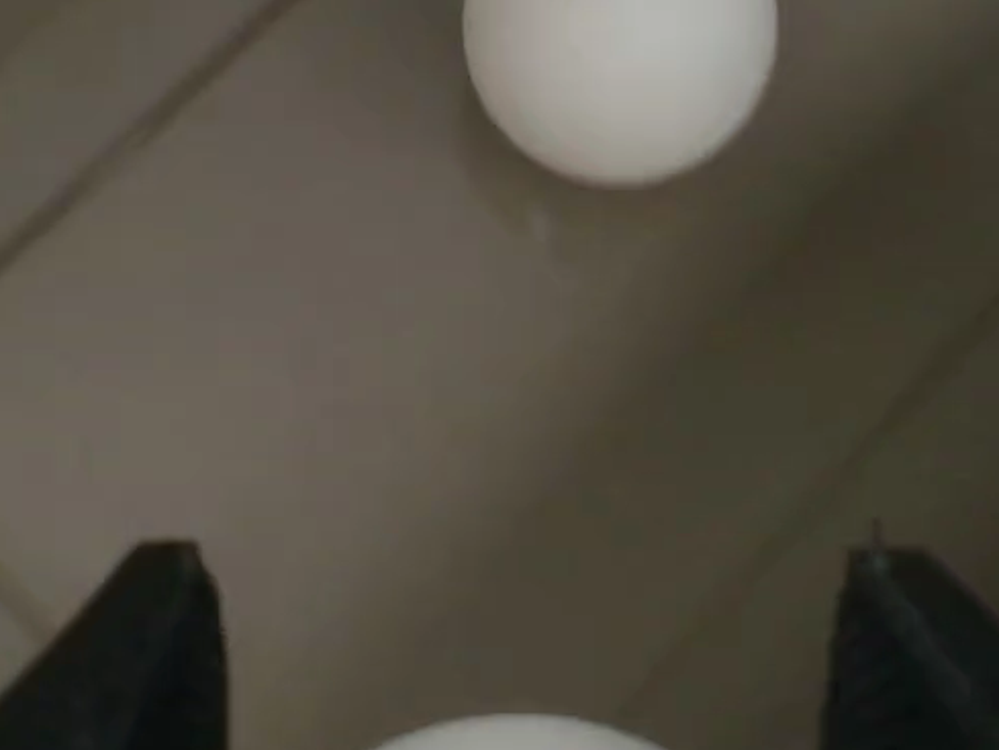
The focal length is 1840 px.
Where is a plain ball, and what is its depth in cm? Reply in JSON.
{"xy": [620, 9], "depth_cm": 23.5}
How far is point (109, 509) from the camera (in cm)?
24.9
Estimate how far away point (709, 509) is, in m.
0.25
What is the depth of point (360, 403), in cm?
25.4
